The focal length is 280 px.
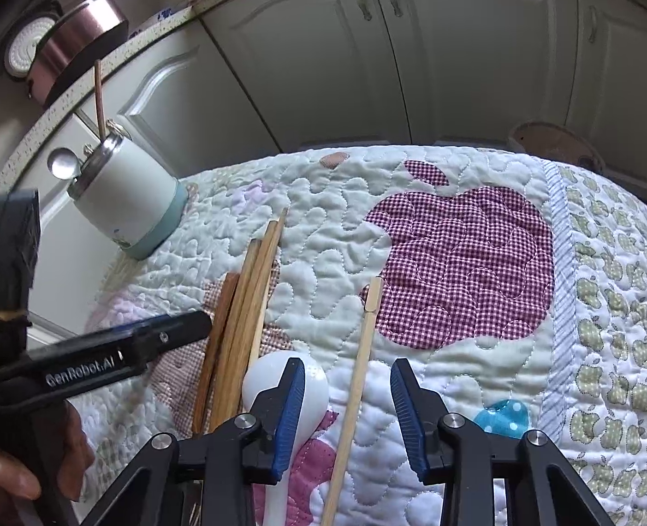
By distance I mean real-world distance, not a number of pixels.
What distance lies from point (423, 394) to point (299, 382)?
0.049 m

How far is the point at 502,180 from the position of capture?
0.544 feet

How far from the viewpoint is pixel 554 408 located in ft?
0.305

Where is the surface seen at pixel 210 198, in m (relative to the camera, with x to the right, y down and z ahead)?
(-0.119, -0.070, 0.279)

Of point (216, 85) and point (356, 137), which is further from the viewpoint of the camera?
point (356, 137)

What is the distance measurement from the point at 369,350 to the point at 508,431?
87mm

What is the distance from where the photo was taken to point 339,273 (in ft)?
0.584

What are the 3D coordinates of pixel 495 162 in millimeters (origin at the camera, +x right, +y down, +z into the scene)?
(126, -79, 175)

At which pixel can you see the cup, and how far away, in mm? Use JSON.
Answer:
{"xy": [127, 202], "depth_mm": 231}

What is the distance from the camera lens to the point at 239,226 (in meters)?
0.232

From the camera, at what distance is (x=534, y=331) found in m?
0.117

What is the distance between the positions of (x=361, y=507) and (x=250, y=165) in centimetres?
29.9

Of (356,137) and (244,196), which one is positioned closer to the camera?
(244,196)

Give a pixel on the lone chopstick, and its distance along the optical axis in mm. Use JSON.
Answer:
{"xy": [355, 378], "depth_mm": 140}

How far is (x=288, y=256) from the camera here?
20.0cm

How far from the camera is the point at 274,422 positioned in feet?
0.250

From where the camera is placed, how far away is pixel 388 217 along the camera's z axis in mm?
187

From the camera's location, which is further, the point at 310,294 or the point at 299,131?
the point at 299,131

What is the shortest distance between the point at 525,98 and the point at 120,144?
0.814 metres
